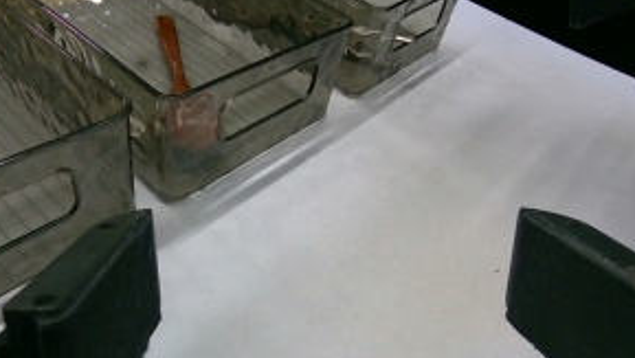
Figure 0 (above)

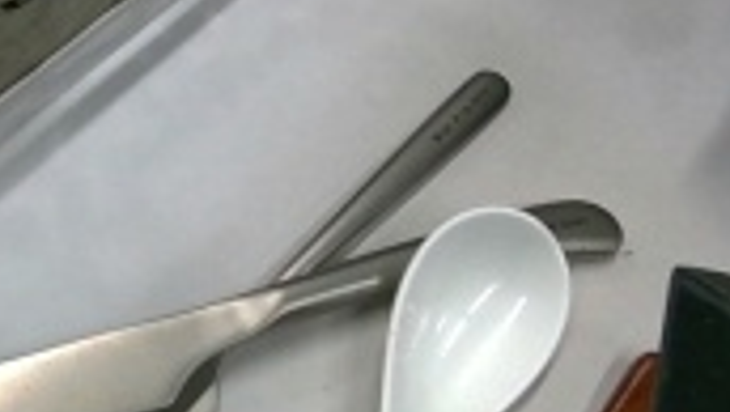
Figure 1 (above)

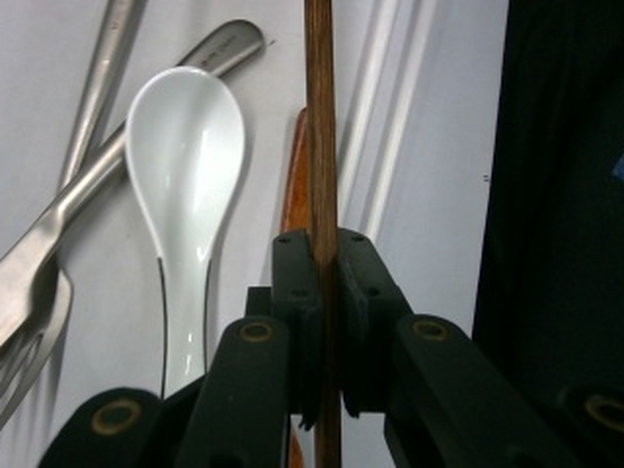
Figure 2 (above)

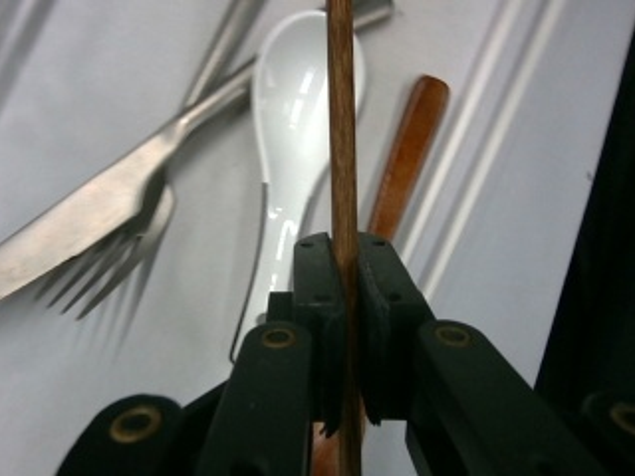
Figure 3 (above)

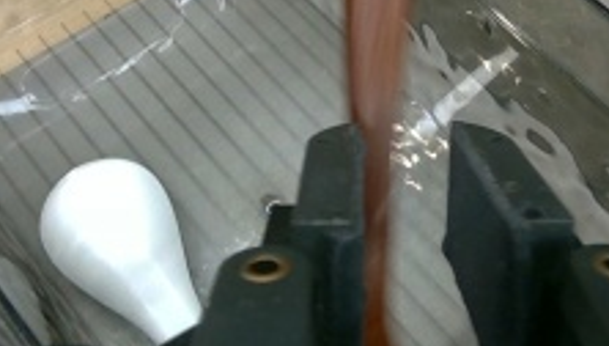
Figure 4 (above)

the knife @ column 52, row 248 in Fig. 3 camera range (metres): 0.147
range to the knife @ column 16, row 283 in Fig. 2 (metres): 0.138
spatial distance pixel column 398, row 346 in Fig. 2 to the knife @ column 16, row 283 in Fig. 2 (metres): 0.134
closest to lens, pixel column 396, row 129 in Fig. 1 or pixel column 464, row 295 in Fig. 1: pixel column 464, row 295 in Fig. 1
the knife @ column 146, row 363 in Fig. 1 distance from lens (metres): 0.202
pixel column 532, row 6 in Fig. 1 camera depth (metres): 0.316
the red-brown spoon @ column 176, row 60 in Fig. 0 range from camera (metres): 0.362
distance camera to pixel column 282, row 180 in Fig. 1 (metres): 0.255
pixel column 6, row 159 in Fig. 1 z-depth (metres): 0.236
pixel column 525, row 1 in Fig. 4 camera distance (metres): 0.196
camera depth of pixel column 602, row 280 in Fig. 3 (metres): 0.218
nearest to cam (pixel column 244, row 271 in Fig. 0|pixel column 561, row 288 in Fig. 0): pixel column 561, row 288 in Fig. 0
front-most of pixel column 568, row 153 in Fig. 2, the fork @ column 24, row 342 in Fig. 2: fork @ column 24, row 342 in Fig. 2
